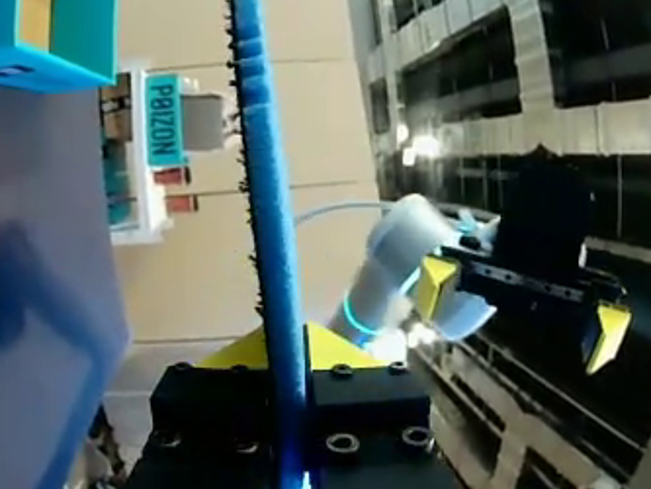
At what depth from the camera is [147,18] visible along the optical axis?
82.90 inches

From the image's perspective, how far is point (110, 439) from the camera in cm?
224.2

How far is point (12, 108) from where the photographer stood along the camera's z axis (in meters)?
0.468

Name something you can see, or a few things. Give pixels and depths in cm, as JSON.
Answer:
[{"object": "insole", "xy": [264, 157], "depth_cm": 8.1}]

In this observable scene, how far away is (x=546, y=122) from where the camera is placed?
4.200 metres

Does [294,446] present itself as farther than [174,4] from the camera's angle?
No

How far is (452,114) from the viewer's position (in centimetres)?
588.5

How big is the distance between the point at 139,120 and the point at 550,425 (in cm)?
564.2

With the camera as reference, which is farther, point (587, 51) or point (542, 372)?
point (542, 372)

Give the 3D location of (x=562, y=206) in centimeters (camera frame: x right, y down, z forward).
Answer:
(16.9, -2.0, 26.0)

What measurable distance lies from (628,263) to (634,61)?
2.034 metres

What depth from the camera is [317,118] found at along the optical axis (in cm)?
233.0

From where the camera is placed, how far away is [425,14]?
19.038 feet

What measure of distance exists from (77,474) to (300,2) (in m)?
3.182

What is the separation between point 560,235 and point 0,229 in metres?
0.643

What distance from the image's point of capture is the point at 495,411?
549.5 cm

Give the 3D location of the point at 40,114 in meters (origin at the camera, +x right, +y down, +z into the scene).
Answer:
(-0.491, -0.203, 0.561)

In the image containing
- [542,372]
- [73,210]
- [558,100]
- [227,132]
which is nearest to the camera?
[73,210]
